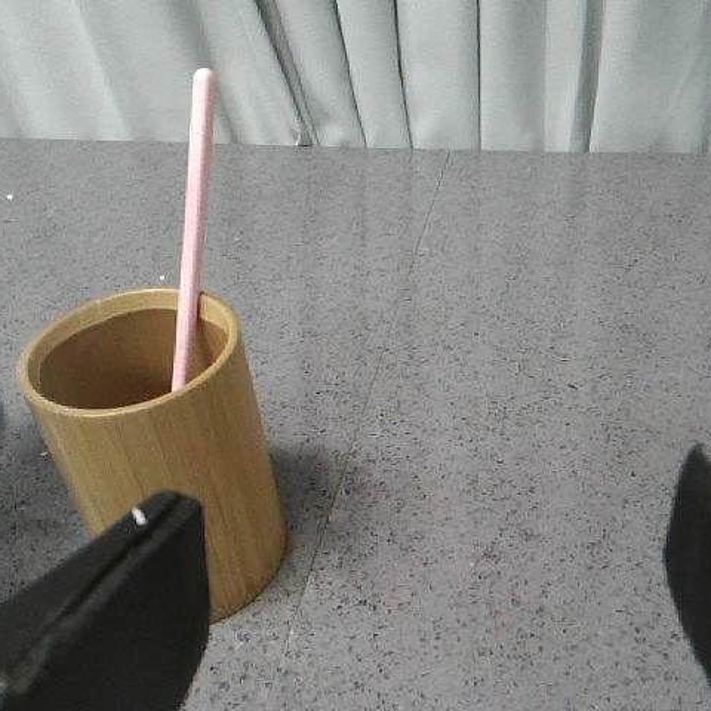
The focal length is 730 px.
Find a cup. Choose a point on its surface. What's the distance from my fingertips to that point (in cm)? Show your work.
Where the fingertips would meet: at (436, 538), depth: about 11.7 cm
Cup: at (123, 437), depth: about 25.7 cm
Forward = object depth - fingertip depth = 25.7 - 11.7 = 14.0 cm
Right of the fingertips: about -10.6 cm
Down from the fingertips: about 0.3 cm
Total distance = sqrt(forward^2 + right^2 + down^2) = sqrt(14.0^2 + (-10.6)^2 + 0.3^2) = 17.6 cm
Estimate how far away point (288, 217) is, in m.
0.644
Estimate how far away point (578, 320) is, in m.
0.500
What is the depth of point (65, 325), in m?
0.298
